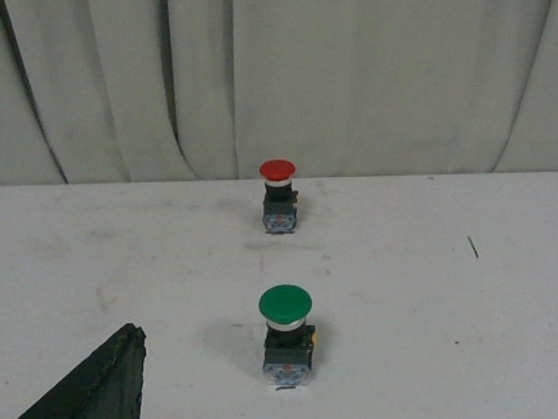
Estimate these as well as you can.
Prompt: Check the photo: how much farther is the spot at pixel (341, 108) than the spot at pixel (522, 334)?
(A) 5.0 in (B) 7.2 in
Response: B

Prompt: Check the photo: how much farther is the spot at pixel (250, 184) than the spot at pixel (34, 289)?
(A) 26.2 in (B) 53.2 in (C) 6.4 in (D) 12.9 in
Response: C

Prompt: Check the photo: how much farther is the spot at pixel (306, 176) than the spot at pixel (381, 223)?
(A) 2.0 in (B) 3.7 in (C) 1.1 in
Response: B

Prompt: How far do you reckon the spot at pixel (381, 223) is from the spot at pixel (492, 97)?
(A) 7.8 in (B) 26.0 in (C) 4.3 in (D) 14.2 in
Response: A

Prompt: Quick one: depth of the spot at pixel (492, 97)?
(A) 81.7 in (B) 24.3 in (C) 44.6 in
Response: B

